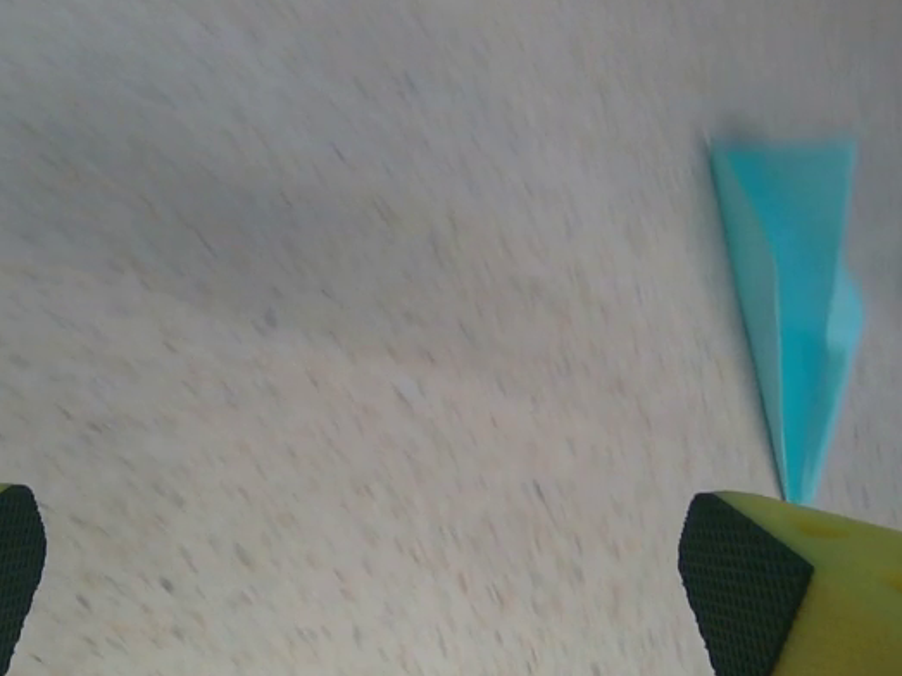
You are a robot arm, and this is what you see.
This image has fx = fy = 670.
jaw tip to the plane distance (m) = 0.32
